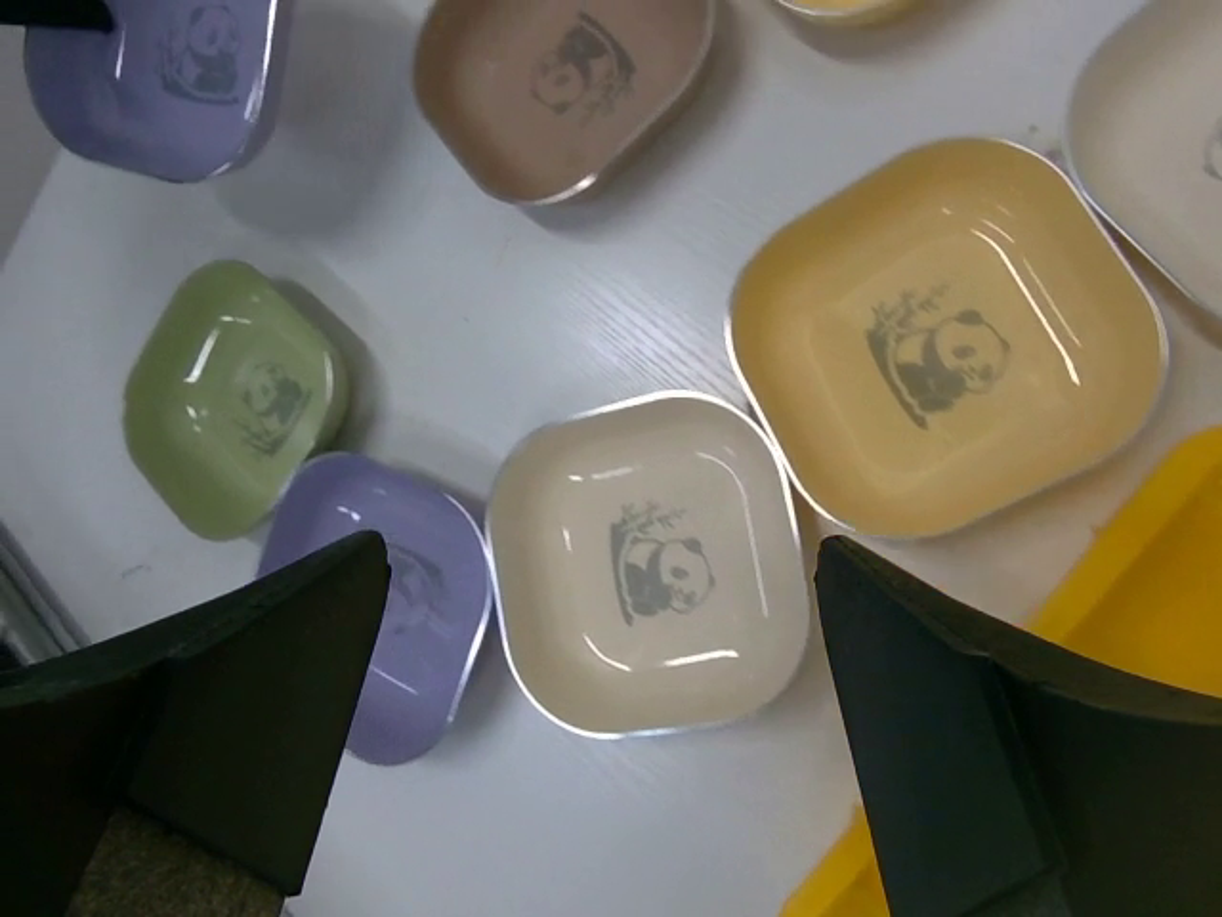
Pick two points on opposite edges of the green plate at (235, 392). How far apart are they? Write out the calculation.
Actual span ≈ 13.5 cm
Edge pixels: (152, 484), (297, 312)
Apparent span = √((297 - 152)² + (484 - 312)²) = 225 px
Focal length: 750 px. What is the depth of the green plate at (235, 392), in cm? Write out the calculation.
Distance = focal length × actual span / apparent span = 750 × 13.5 / 225 = 45.0 cm
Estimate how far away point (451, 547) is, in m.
0.40
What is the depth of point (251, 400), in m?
0.46
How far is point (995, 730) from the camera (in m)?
0.08
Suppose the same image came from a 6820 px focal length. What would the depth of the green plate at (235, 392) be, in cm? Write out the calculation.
Distance = focal length × actual span / apparent span = 6820 × 13.5 / 225 = 409.2 cm
